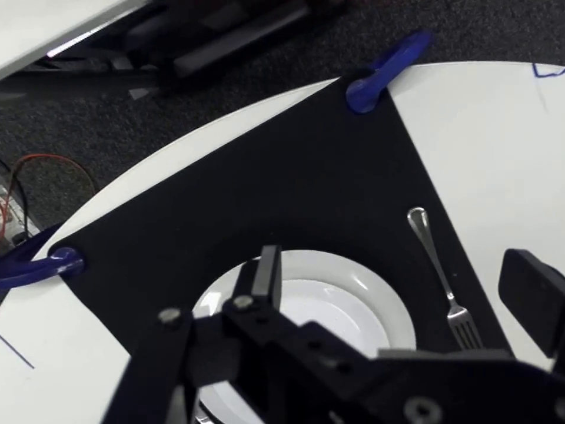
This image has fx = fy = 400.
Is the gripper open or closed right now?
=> The gripper looks open, with its black fingers spread well apart.
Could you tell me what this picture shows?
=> A black robot gripper hovers over a place setting on a curved white table, where white dishware and a silver fork rest on a black mat near blue clamps at the table's edge.
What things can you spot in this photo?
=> I can see white dishware, a silver fork, a black mat, two blue clamps, a white table, some wires, dark carpet and parts of a black gripper.
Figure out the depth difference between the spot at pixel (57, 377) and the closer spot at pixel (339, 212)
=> ~78 mm
